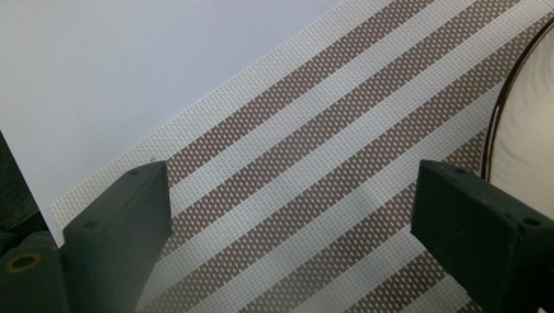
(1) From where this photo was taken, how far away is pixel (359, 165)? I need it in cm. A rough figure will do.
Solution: 14
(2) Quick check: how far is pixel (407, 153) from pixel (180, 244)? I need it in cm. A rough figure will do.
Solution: 10
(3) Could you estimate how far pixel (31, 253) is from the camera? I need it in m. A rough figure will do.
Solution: 0.06
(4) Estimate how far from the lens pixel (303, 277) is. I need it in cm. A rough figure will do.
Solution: 13
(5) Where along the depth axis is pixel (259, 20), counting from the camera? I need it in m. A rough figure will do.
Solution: 0.15
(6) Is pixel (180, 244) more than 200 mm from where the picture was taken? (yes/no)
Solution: no
